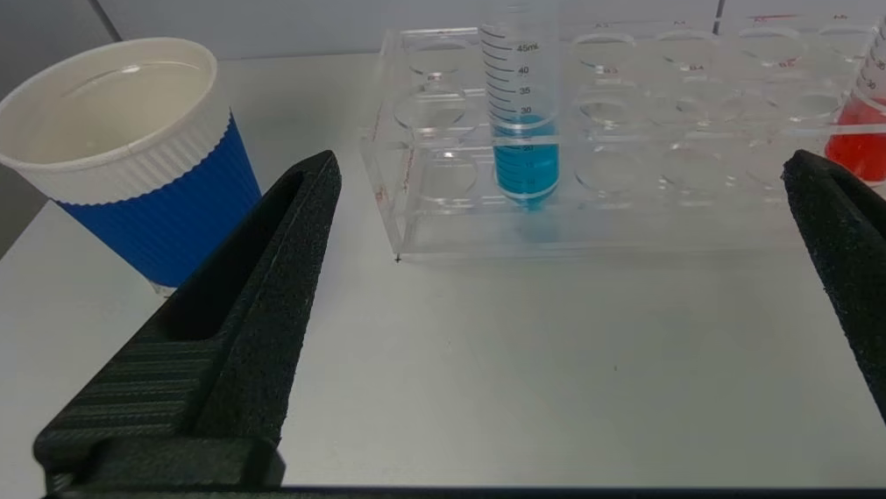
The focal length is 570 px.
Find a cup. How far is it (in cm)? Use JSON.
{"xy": [126, 153], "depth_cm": 20.6}
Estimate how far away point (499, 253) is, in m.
0.280
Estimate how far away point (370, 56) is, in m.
0.408
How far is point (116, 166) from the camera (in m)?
0.208
